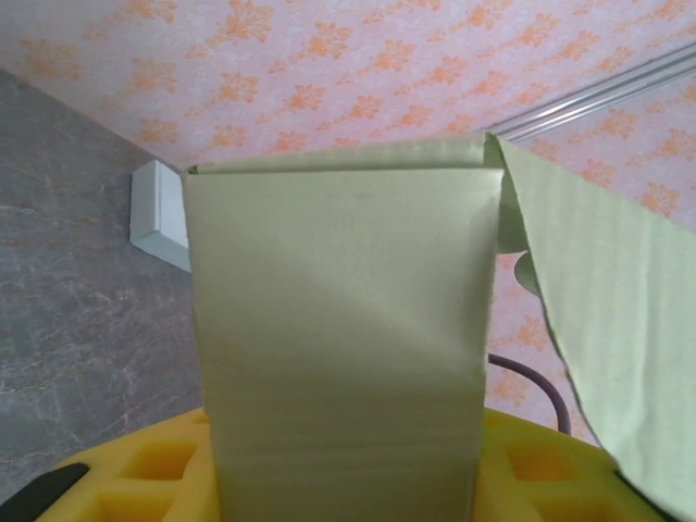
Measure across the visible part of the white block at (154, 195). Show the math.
Actual size ≈ 11.6 cm
Endpoints: (151, 162), (160, 257)
Size in pixels = √((160 − 151)² + (257 − 162)²) = 95 px
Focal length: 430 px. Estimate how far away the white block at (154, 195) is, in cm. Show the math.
Distance = focal length × actual size / size in pixels = 430 × 11.6 / 95 = 52.5 cm
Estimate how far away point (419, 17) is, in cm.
49.2
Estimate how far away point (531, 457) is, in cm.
6.7
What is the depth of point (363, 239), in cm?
5.7
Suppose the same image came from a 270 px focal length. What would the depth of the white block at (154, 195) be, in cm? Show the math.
Distance = focal length × actual size / size in pixels = 270 × 11.6 / 95 = 33.0 cm
